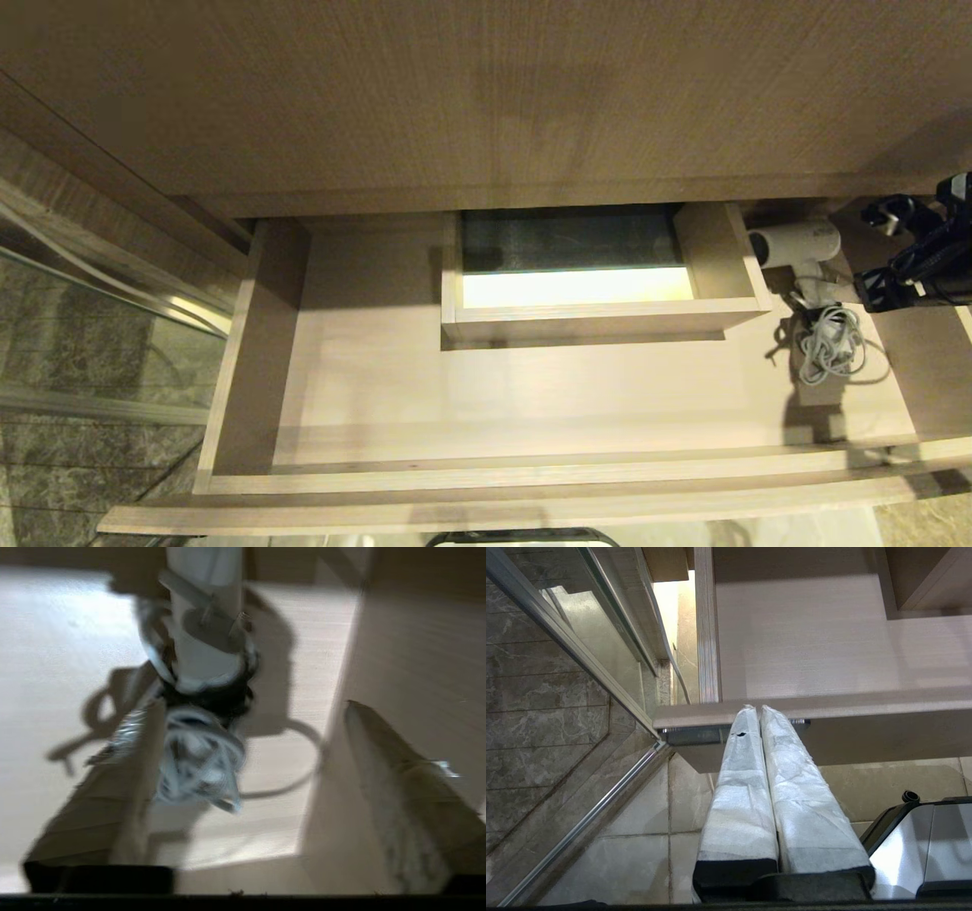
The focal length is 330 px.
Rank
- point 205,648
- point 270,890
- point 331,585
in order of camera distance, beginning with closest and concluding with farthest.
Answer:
point 205,648, point 331,585, point 270,890

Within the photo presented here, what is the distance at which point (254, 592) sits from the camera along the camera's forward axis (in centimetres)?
18.6

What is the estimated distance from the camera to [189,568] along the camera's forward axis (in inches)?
5.47

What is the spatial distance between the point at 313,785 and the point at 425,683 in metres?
0.12

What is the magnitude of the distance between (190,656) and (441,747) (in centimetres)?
13.1

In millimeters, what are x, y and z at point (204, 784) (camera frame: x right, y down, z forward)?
(-23, 32, 190)

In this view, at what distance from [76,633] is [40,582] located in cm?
2.8

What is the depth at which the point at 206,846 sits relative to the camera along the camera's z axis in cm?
27.1

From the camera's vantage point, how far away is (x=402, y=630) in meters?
0.18

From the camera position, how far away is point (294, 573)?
187 mm

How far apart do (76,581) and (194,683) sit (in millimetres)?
83

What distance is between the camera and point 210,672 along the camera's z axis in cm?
15.0

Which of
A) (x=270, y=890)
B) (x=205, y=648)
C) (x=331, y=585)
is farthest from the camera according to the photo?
(x=270, y=890)

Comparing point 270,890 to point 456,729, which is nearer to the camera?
point 456,729

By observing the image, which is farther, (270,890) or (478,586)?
(270,890)

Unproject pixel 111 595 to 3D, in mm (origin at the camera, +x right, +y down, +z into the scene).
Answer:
(-71, -71, 170)

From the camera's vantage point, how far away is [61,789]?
217 mm

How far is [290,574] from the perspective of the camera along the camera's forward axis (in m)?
0.19

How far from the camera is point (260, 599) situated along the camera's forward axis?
18.9 centimetres

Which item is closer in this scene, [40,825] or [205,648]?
[205,648]

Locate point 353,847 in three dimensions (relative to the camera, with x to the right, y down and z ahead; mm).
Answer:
(76, 83, 229)

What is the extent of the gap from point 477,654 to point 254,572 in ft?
0.38

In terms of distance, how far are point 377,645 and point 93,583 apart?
16.4 cm
